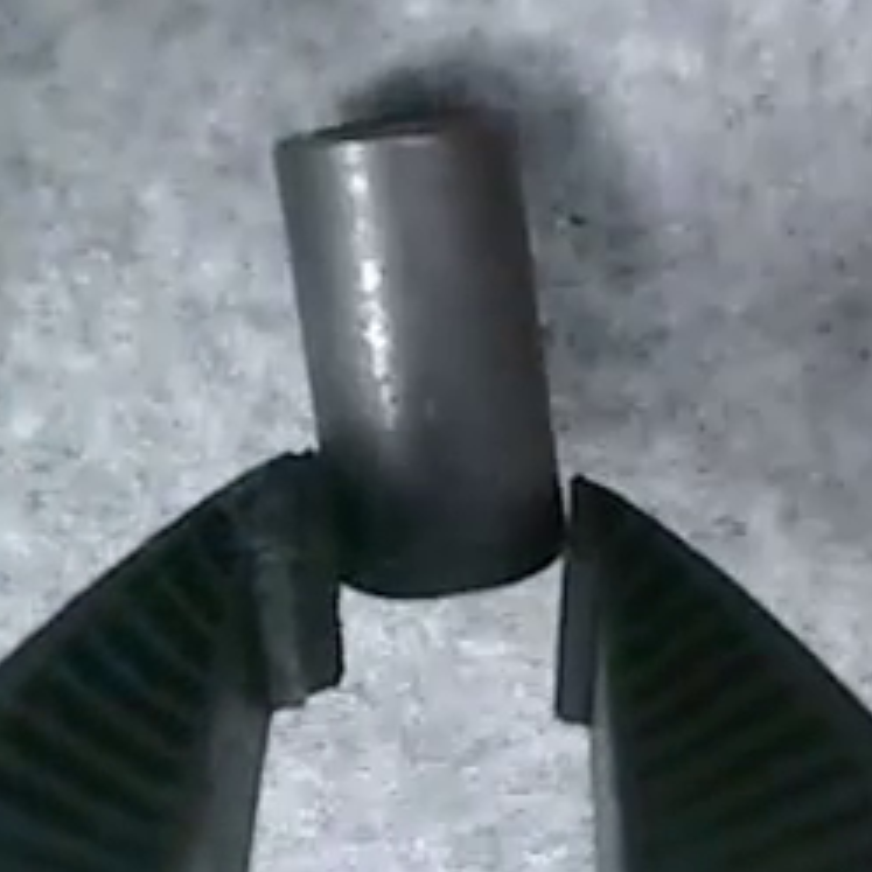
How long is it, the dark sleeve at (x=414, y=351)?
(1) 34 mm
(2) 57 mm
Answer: (1) 34 mm
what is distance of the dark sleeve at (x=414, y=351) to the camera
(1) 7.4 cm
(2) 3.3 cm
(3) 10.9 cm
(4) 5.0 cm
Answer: (3) 10.9 cm
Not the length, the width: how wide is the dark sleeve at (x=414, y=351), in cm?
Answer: 1.7 cm.
